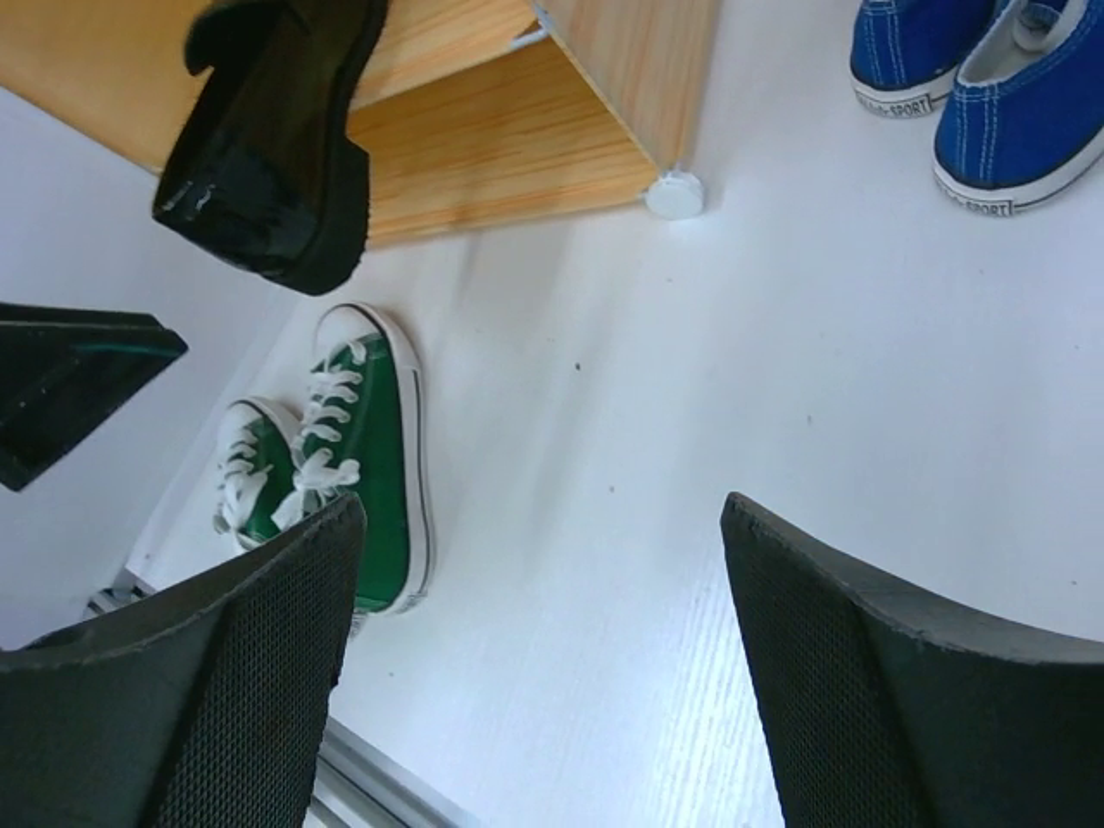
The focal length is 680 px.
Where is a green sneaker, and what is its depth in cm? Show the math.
Pixel: (357, 444)
Edge pixels: (297, 466), (422, 458)
Apparent size = √((422 - 297)² + (466 - 458)²) = 125 px
Physical size ≈ 8.6 cm
Distance = focal length · physical size / apparent size = 680 · 8.6 / 125 = 46.8 cm
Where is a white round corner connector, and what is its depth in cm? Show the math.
Pixel: (677, 197)
Edge pixels: (644, 195), (704, 195)
Apparent size = 704 - 644 = 60 px
Physical size ≈ 3.7 cm
Distance = focal length · physical size / apparent size = 680 · 3.7 / 60 = 41.9 cm
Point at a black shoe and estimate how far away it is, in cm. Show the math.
Pixel: (266, 176)
Edge pixels: (181, 132), (361, 148)
Apparent size = √((361 - 181)² + (148 - 132)²) = 181 px
Physical size ≈ 9.8 cm
Distance = focal length · physical size / apparent size = 680 · 9.8 / 181 = 36.8 cm
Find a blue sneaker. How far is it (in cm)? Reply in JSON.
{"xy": [1022, 130], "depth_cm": 28.6}
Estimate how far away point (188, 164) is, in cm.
34.5
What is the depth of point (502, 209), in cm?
51.4
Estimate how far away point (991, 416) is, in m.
0.307
